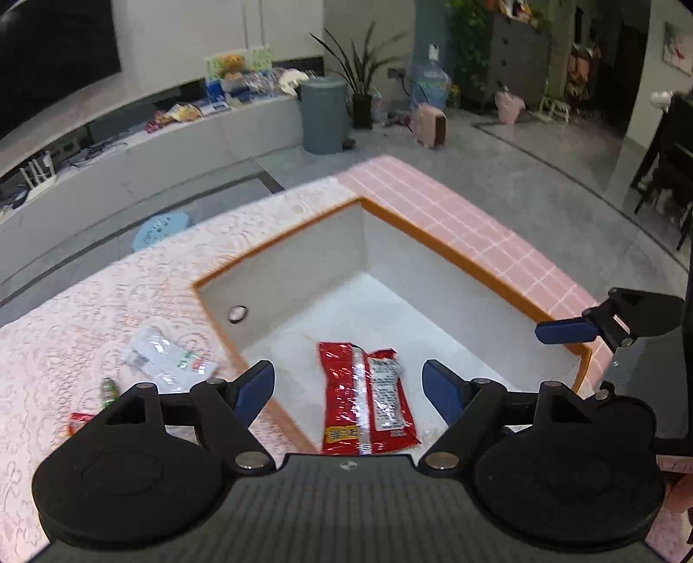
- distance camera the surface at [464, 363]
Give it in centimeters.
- Close to 33.1 cm.
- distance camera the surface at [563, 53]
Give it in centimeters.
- Close to 245.5 cm.
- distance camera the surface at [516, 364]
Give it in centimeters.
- Close to 29.5 cm.
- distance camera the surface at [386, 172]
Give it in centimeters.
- Close to 62.1 cm.
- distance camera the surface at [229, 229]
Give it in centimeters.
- Close to 49.2 cm.
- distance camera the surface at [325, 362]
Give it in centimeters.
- Close to 31.5 cm.
